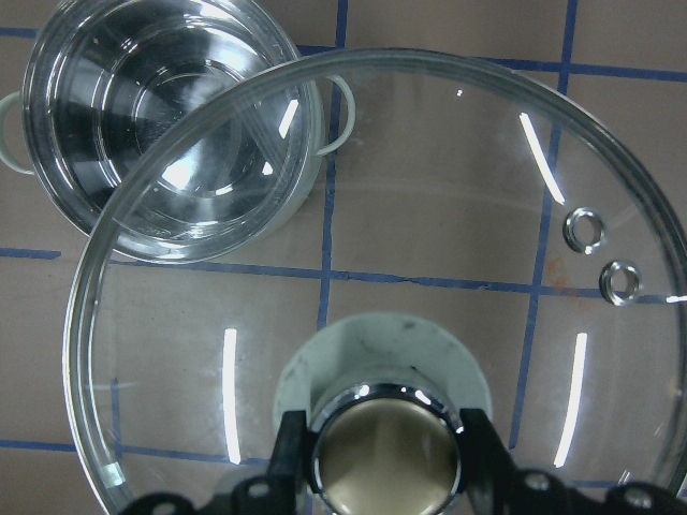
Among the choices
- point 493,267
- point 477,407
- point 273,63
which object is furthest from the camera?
point 493,267

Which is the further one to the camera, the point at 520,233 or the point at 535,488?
the point at 520,233

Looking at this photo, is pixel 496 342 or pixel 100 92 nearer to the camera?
pixel 100 92

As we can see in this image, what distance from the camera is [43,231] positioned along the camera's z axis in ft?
1.84

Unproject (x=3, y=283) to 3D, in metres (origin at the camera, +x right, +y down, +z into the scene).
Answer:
(-0.395, 0.030, 0.573)

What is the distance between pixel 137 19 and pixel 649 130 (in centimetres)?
51.8

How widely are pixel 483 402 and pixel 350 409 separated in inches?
1.96

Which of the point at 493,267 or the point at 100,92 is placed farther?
the point at 493,267

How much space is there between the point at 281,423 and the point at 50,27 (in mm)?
406

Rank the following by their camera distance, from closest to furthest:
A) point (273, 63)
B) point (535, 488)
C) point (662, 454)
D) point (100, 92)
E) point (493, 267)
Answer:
1. point (535, 488)
2. point (662, 454)
3. point (273, 63)
4. point (100, 92)
5. point (493, 267)

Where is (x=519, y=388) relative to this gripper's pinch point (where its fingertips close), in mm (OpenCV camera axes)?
(189, 95, 420)

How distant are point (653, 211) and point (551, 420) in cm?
46.1

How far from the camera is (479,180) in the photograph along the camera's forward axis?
0.49 metres

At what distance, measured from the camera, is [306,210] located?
54.8cm

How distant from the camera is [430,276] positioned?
1.839ft

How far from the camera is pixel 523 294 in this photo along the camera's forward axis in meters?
0.56

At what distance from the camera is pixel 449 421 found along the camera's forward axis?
0.13 metres

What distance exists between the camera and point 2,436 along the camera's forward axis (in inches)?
23.84

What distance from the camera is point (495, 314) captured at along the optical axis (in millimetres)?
566

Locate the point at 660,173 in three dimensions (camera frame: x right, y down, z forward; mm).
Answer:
(340, -91, 537)

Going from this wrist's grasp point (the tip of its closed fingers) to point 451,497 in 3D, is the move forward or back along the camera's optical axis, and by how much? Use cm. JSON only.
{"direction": "back", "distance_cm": 2.9}

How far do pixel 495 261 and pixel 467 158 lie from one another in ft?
0.44

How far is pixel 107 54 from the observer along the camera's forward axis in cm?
44.5

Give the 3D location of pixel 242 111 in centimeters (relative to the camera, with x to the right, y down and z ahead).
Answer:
(-3.7, -5.3, 17.9)

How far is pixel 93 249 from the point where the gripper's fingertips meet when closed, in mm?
124

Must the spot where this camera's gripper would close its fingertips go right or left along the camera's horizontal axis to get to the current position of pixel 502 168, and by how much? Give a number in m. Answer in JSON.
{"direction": "right", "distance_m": 0.137}

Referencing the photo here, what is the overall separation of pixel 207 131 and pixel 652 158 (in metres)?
0.52
